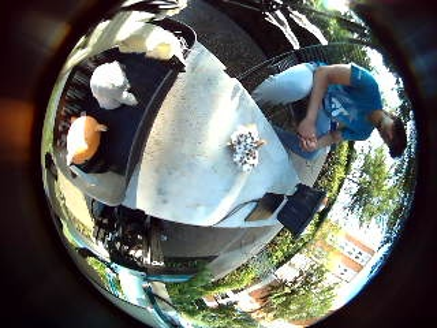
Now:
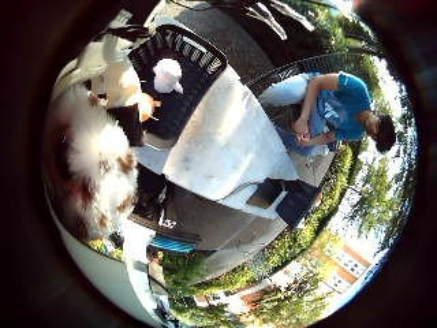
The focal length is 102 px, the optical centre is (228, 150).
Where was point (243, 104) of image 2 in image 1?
[233, 105]
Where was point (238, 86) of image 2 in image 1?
[224, 80]
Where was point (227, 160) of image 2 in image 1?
[216, 184]
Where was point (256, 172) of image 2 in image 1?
[254, 190]
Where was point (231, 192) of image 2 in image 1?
[225, 215]
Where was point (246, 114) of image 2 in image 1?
[237, 119]
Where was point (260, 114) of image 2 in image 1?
[256, 117]
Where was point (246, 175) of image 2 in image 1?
[242, 196]
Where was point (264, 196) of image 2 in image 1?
[263, 209]
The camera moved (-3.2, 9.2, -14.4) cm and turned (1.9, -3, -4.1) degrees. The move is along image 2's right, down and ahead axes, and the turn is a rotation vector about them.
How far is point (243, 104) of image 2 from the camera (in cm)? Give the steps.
Match in image 1: (233, 105)
Lens distortion: small
Without the rotation = (233, 105) rotated by (-1.9, 3, 4.1) degrees = (241, 109)
Disparity in y = 109 - 104 = 5 px, too small to triangulate
Depth ≈ 48.1 cm
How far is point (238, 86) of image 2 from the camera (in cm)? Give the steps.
Match in image 1: (224, 80)
Lens distortion: too large to triangulate
Depth ≈ 44.2 cm
